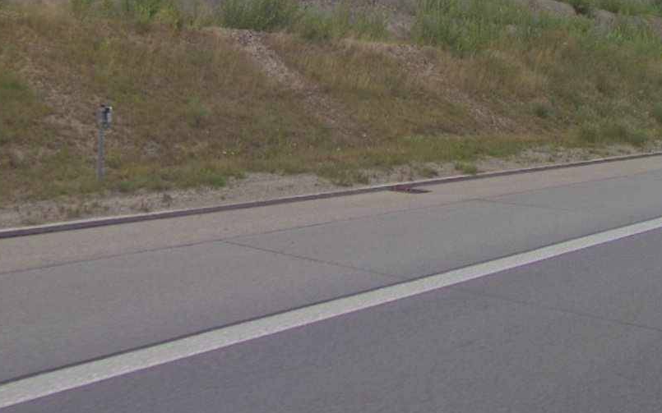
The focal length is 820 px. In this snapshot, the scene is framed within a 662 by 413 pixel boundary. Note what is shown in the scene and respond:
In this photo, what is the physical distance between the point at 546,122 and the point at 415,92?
4284mm

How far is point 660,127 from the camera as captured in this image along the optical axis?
83.0 feet

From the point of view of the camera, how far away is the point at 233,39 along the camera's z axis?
17779mm

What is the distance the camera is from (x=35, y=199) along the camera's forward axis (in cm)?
942

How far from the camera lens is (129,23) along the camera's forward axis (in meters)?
16.3

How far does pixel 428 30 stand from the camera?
2563 centimetres

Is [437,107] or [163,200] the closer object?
[163,200]

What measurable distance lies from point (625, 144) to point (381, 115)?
6838mm

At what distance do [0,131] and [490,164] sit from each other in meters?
9.07

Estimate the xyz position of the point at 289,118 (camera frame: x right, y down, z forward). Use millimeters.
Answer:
(-795, -1598, 15495)

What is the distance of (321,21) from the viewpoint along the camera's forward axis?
67.8 ft

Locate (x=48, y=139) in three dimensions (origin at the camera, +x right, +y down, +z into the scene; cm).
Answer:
(-402, -88, 1123)

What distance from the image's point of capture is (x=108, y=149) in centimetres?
1168

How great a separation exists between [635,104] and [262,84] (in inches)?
561

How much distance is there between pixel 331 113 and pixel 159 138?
4.96m

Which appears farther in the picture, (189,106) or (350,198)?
(189,106)

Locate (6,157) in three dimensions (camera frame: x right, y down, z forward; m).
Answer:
(-4.30, -0.60, 10.44)

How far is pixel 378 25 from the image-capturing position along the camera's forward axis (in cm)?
2465

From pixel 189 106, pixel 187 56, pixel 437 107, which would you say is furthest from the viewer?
pixel 437 107

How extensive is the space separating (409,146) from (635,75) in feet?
54.8

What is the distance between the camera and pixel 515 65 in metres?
25.6

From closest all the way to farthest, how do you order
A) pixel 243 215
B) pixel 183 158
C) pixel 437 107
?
pixel 243 215 < pixel 183 158 < pixel 437 107

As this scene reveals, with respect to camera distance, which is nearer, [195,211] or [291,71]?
[195,211]
